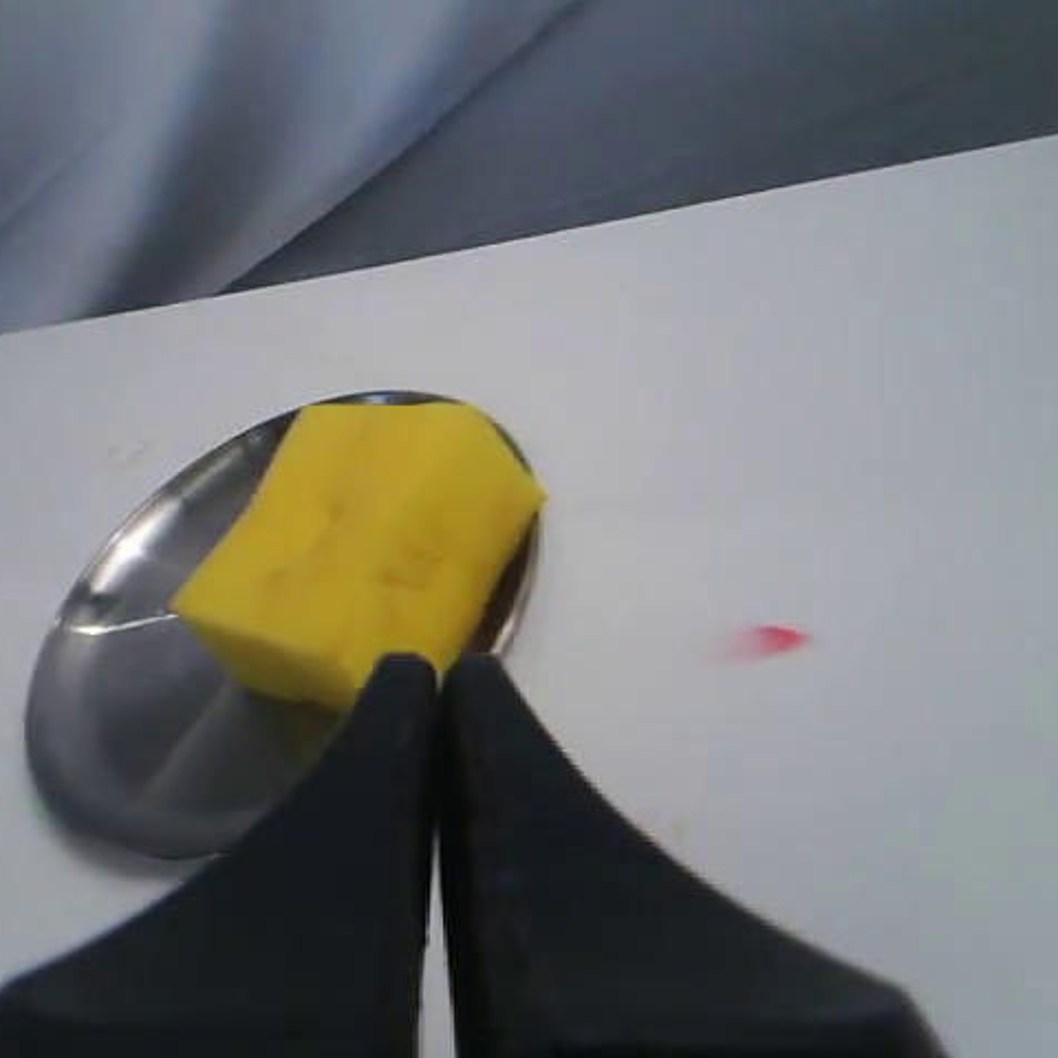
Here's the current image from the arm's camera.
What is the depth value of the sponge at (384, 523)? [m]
The sponge at (384, 523) sits 0.431 m from the camera.
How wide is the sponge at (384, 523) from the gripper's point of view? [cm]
The width of the sponge at (384, 523) is 11.2 cm.
